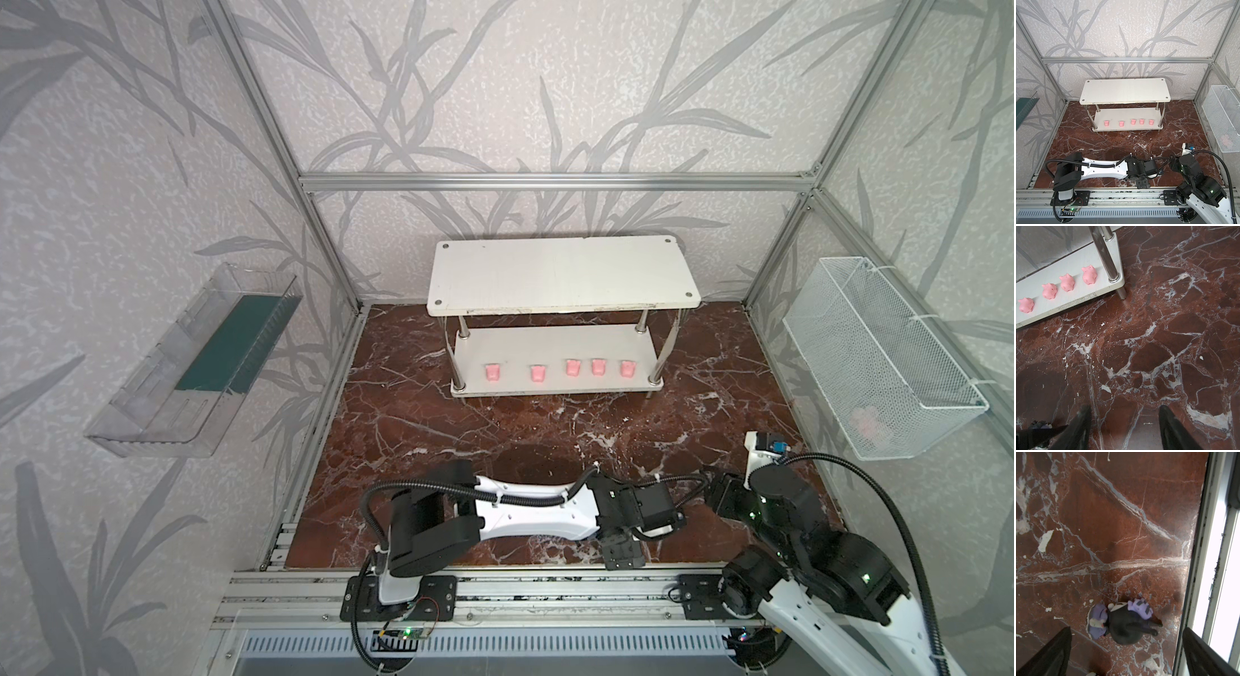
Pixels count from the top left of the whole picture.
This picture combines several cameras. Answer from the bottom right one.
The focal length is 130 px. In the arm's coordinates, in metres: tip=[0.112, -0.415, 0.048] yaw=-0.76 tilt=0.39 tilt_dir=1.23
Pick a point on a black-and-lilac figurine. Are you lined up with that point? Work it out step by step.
Black-and-lilac figurine: pixel (1122, 625)
Going straight down, the gripper lands at: (1128, 632)
Offset right in the image ≈ -0.005 m
Offset up in the image ≈ 0.005 m
Image right, in the arm's axes = (cos(yaw), sin(yaw)) = (cos(-0.76), sin(-0.76)) = (0.725, -0.689)
Image up, in the arm's axes = (-sin(yaw), cos(yaw)) = (0.689, 0.725)
Move = offset right × image right + offset up × image up = -0.005 × (0.725, -0.689) + 0.005 × (0.689, 0.725) = (0.000, 0.007) m
New position = tip + move = (0.112, -0.415) + (0.000, 0.007) = (0.112, -0.408) m
Distance to move = √(0.000² + 0.007²) = 0.007 m
Lined up (within 0.02 m)? 0.007 < 0.02, so yes
